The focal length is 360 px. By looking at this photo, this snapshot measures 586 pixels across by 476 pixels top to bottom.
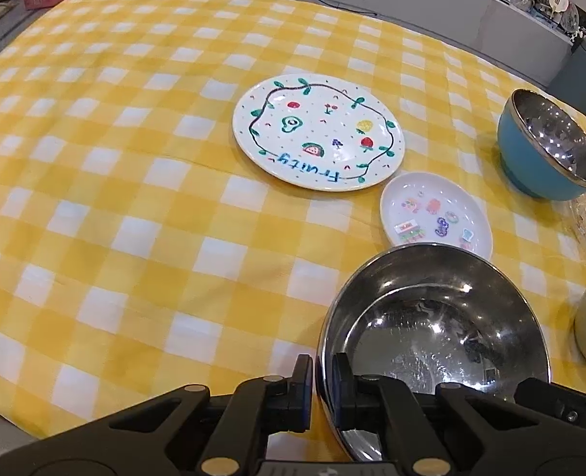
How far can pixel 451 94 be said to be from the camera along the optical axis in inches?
15.53

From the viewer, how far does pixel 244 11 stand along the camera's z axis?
1.416 feet

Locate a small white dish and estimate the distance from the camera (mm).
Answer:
(437, 217), 279 mm

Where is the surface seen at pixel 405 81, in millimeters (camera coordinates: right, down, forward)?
(128, -189, 387)

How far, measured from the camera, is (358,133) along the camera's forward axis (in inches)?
12.39

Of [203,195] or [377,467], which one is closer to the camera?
[377,467]

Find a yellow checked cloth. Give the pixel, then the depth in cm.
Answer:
[108, 196], 25.2 cm

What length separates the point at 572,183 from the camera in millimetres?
262

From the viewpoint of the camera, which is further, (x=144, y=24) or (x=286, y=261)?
(x=144, y=24)

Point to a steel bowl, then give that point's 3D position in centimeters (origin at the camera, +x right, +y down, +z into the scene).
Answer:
[432, 326], at (7.8, 4.9, 18.8)

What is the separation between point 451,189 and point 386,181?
0.059 meters

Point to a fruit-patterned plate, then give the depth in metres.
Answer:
(318,131), 0.307 metres

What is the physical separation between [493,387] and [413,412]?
0.129 meters

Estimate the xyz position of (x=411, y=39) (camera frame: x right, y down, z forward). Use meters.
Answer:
(0.166, -0.301, 0.459)

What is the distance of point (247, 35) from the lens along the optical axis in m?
0.394

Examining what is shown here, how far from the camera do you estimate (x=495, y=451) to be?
0.053 m

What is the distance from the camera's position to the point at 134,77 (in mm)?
330

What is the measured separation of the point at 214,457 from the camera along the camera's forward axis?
0.060m

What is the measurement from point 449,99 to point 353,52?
0.131 metres

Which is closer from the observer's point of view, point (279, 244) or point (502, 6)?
point (279, 244)

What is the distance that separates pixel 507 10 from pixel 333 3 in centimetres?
81.2
